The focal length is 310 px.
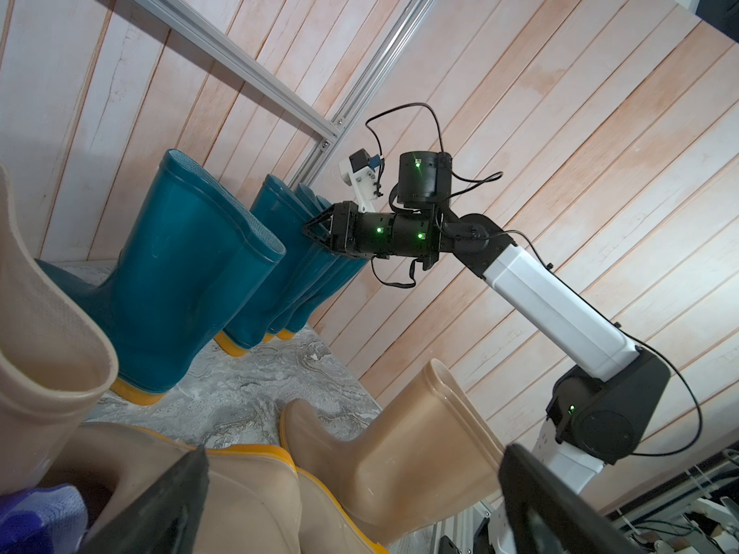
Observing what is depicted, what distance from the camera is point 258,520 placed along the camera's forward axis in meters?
0.20

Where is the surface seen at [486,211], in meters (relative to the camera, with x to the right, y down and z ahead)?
(0.260, -0.138, 0.716)

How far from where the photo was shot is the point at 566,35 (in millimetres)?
636

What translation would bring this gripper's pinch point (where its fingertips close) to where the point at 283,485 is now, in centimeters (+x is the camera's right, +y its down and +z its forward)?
(-6.7, 10.9, 15.6)

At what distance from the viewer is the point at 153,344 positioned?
337 mm

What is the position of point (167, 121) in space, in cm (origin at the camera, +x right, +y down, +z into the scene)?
(-30.2, -21.6, 45.1)

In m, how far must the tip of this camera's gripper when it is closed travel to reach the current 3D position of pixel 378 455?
0.34

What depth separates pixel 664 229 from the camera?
630 millimetres

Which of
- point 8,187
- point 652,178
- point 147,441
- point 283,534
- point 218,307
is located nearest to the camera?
point 8,187

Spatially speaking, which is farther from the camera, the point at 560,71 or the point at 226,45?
the point at 560,71

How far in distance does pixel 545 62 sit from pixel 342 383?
75.9cm

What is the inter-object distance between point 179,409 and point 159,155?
1.181 feet

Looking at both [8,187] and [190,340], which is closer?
[8,187]

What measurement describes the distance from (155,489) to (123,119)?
19.60 inches

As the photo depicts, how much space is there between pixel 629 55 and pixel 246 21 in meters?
0.69

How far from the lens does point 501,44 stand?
0.67m

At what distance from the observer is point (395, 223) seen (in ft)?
1.34

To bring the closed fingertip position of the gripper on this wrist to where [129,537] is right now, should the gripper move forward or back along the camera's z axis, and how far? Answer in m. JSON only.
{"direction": "back", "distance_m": 0.035}

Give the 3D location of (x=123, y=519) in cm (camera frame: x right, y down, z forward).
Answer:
(-5.3, 4.9, 6.3)

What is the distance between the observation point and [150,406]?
37.3cm

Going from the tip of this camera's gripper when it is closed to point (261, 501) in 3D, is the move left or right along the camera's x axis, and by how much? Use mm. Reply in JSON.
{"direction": "left", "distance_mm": 75}

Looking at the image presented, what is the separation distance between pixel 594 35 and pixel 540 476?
0.82 m

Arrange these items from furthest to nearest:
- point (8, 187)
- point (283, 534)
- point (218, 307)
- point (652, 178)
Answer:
point (652, 178), point (218, 307), point (283, 534), point (8, 187)

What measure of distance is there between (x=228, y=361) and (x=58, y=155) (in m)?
0.34

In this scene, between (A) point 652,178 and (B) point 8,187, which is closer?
(B) point 8,187

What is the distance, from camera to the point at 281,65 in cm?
54.5

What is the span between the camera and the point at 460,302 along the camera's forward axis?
0.75 metres
